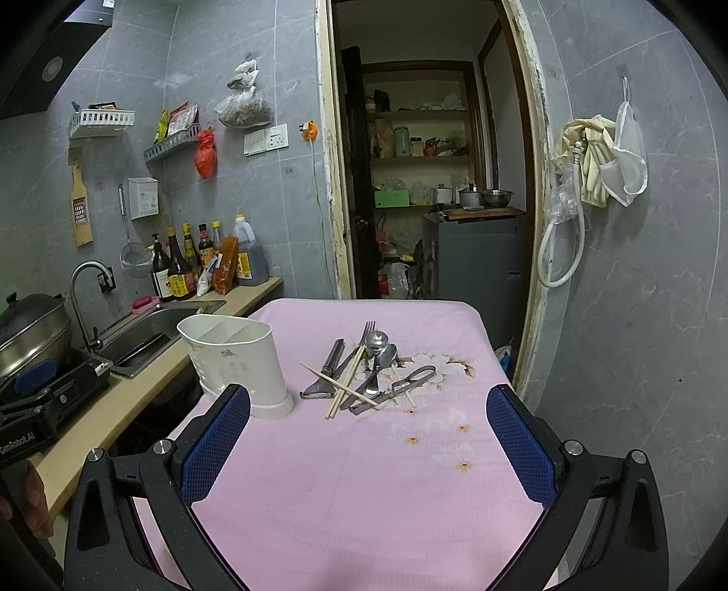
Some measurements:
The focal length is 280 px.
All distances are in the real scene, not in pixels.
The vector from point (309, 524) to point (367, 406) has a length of 19 cm.
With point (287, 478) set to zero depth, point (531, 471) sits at -20 cm.
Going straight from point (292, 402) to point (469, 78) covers 232 cm.
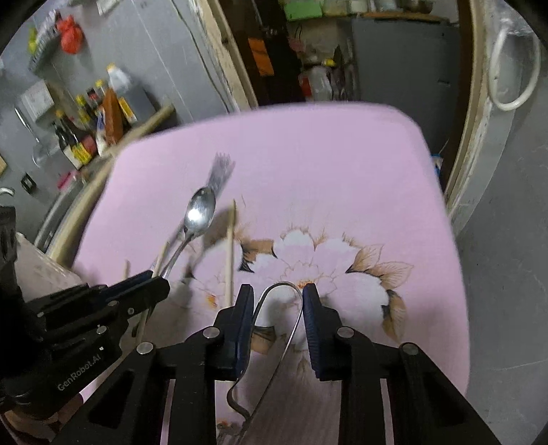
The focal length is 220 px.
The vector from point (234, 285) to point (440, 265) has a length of 16 cm.
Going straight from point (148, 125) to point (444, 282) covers 72 cm.
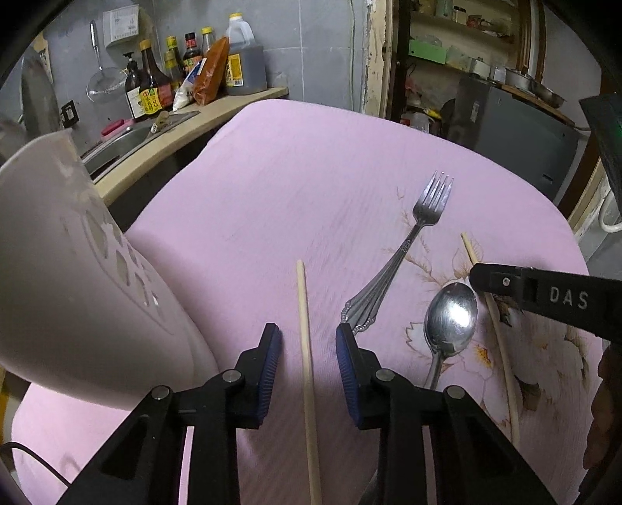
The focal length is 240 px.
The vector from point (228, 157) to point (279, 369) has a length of 20 cm.
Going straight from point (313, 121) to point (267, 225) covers 15 cm.
